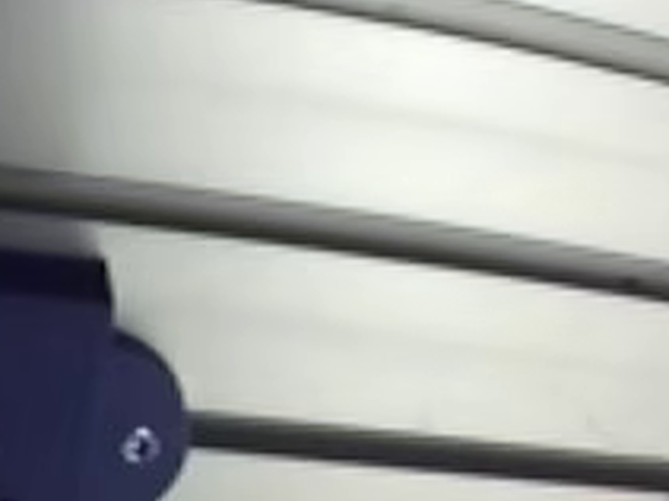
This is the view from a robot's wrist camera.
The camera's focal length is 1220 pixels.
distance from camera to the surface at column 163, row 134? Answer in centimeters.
24
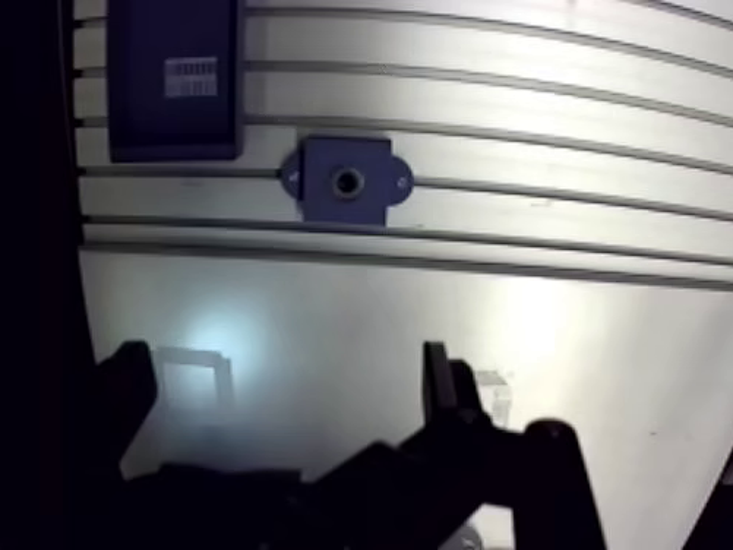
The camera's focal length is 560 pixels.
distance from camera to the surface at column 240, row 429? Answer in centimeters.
60
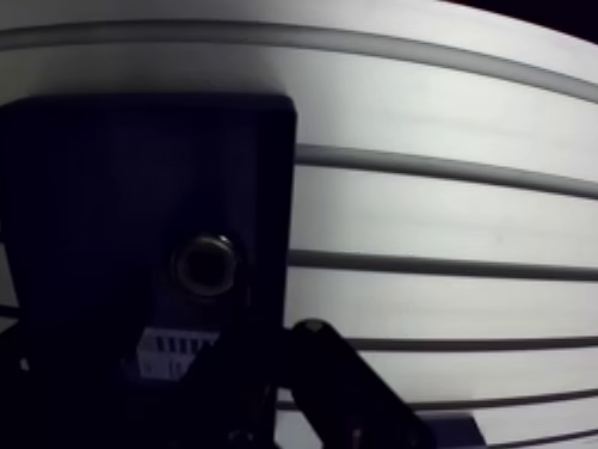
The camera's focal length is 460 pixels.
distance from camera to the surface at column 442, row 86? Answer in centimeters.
18
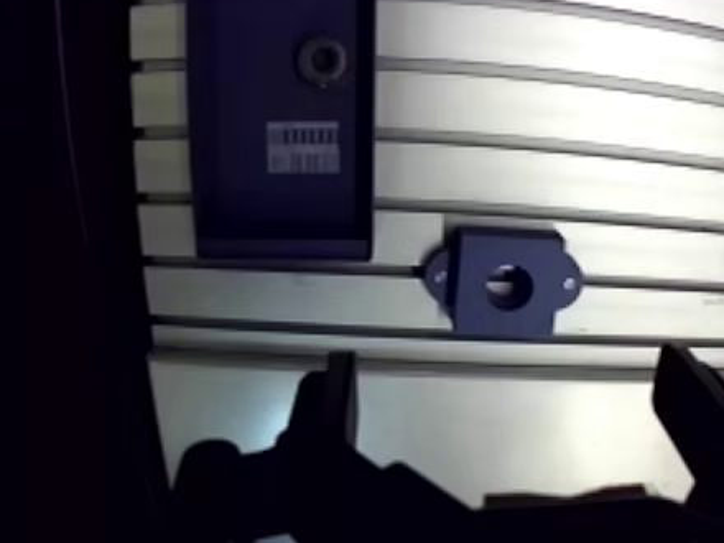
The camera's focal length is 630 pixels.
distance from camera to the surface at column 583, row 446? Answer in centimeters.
50
